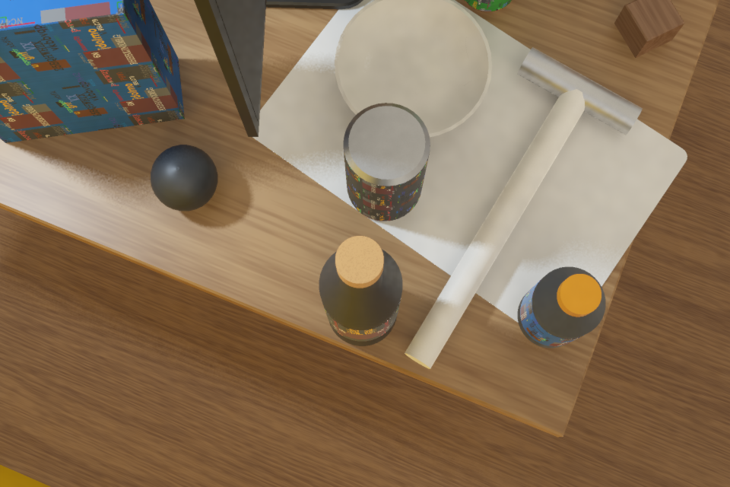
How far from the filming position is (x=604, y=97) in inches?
31.77

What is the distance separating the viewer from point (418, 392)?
4.530 ft

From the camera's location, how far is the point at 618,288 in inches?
55.58

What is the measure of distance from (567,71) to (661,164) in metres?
0.118

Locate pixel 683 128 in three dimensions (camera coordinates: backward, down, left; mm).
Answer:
(-1465, -182, -502)

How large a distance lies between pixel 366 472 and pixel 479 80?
2.392 feet

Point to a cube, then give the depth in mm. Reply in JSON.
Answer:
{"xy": [648, 24], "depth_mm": 810}

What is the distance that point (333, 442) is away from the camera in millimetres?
1366

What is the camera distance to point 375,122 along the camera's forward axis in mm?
703

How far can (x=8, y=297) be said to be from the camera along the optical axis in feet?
4.636

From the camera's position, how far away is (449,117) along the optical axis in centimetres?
81.5

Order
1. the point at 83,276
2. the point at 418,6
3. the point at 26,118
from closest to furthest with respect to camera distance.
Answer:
the point at 26,118 < the point at 418,6 < the point at 83,276

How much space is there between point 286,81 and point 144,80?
0.146 meters

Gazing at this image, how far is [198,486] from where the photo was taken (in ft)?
4.441

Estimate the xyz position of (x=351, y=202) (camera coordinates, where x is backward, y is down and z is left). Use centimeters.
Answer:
(-80.8, -3.6, 1.2)

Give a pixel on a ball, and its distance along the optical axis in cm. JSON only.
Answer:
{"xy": [184, 177], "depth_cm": 76.5}

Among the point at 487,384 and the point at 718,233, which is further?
the point at 718,233

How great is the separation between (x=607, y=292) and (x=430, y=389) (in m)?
0.618

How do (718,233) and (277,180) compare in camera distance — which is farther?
(718,233)
